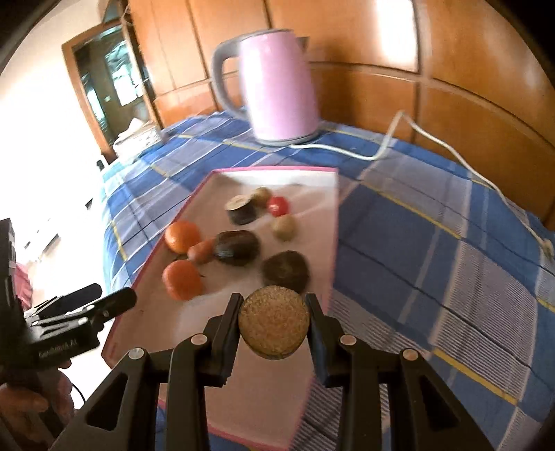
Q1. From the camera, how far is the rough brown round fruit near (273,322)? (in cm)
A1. 8.7

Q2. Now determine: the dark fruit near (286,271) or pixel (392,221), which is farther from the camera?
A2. pixel (392,221)

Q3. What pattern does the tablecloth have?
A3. Plaid

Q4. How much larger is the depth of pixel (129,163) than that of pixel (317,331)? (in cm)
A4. 47.9

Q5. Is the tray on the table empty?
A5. No, there are several fruit-like items in it.

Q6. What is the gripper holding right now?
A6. It is holding a round, tan-brown object with a rough skin between its black fingers.

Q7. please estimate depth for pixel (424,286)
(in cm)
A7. 16.8

